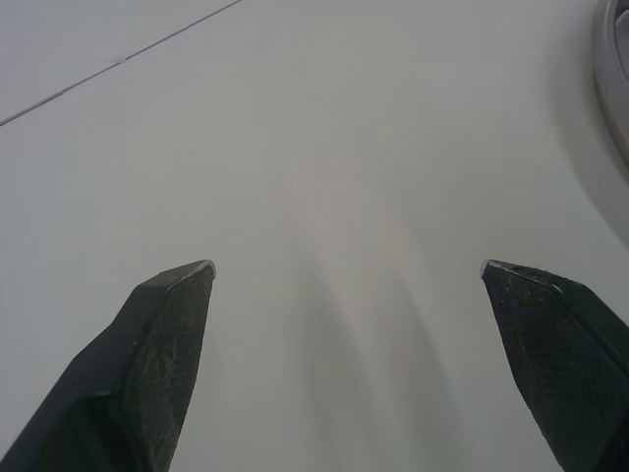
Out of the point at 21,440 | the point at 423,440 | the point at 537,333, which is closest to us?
the point at 21,440

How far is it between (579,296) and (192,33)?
0.775ft

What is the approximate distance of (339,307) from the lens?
147 mm

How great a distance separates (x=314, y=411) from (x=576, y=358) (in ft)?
0.296

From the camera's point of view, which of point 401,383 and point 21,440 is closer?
point 21,440

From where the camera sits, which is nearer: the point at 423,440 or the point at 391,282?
the point at 423,440

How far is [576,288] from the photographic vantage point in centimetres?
7.4

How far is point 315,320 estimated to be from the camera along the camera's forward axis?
0.146m

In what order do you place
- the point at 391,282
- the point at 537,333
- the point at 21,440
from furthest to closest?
1. the point at 391,282
2. the point at 537,333
3. the point at 21,440

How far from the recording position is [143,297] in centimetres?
7.1

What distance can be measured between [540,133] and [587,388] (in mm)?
133

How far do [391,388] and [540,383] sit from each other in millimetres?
63

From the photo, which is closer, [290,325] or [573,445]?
[573,445]

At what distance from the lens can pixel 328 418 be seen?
5.19 inches

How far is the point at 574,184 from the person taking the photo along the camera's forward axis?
154 millimetres

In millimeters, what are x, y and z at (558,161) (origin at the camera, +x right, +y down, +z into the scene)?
(100, -31, 159)

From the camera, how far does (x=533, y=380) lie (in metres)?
0.078

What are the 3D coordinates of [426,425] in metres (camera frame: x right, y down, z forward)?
(0.035, 0.061, 0.124)

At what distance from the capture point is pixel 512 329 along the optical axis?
0.281ft

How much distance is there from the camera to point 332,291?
5.89 inches

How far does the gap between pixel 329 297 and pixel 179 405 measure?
0.269ft

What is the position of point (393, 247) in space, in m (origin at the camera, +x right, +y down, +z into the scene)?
(0.030, 0.004, 0.152)

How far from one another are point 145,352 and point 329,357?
0.089m
